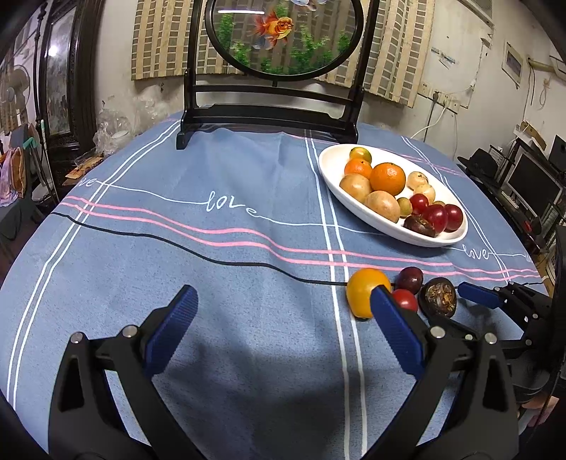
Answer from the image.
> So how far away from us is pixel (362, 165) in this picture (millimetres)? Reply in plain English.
Along the camera's viewing axis, pixel (362, 165) is 290 millimetres out.
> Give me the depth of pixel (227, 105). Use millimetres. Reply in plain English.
From where the picture was taken, pixel (227, 105) is about 385 millimetres away.
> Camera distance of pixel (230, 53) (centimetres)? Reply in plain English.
Pixel (230, 53) has a depth from the camera of 31 centimetres.
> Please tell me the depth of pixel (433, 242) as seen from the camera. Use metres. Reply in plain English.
Seen from the camera, pixel (433, 242) lies at a depth of 0.20 metres.
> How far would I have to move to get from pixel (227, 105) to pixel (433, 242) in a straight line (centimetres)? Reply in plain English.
The vector from pixel (227, 105) to pixel (433, 242) has a length of 42 centimetres.
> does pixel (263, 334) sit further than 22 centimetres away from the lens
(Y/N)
N
